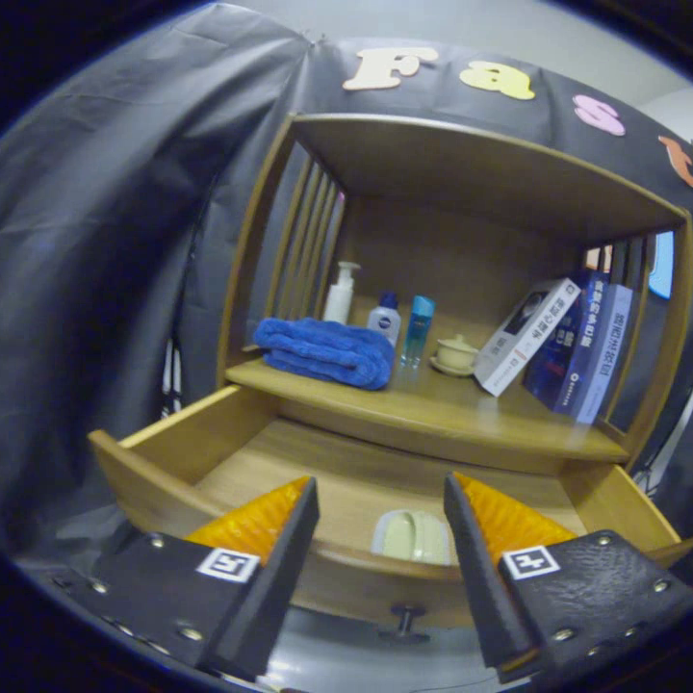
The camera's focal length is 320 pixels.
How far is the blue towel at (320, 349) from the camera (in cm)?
40.5
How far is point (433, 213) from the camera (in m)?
0.600
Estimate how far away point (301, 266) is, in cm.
47.0
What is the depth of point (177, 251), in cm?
60.0
